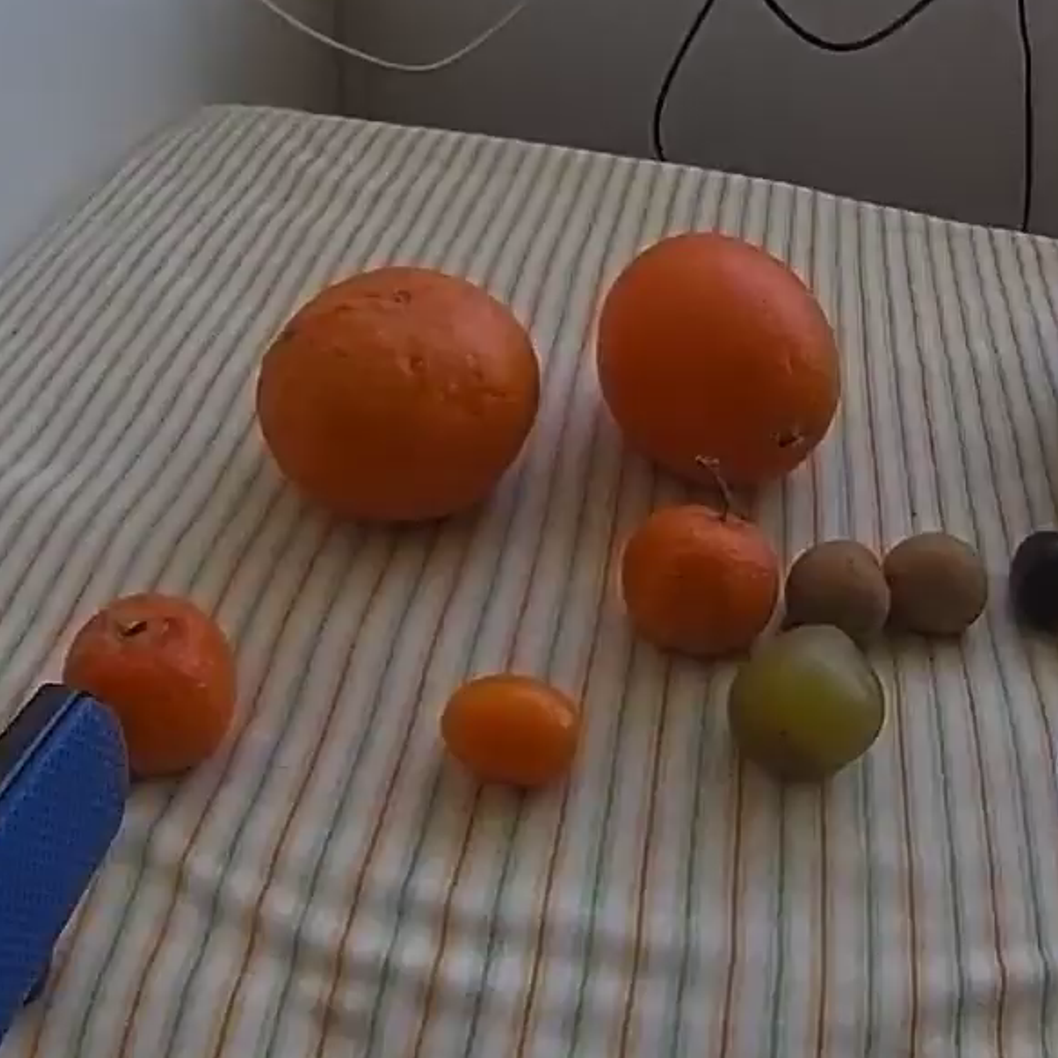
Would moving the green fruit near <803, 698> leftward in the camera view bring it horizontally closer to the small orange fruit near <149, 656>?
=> yes
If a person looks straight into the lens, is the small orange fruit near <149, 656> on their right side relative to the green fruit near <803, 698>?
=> yes
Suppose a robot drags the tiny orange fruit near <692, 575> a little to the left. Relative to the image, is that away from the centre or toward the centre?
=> toward the centre
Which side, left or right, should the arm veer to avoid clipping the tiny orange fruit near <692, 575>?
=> left
